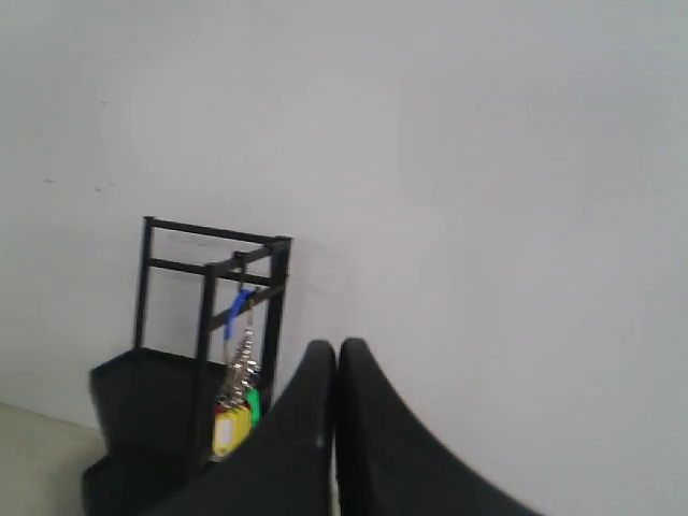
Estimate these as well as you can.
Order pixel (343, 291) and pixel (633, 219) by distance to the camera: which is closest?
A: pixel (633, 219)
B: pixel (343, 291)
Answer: A
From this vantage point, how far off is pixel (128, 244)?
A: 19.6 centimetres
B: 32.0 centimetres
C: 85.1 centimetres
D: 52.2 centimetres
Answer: C
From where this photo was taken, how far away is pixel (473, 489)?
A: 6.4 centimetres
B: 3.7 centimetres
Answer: A
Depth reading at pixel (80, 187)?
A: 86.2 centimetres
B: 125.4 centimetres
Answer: A
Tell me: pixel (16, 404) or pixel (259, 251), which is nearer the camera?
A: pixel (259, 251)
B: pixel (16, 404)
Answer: A
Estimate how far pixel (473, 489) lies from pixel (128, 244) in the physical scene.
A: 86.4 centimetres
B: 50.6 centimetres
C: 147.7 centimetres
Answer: A
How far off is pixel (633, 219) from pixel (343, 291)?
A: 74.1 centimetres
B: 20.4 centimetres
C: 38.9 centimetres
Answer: C
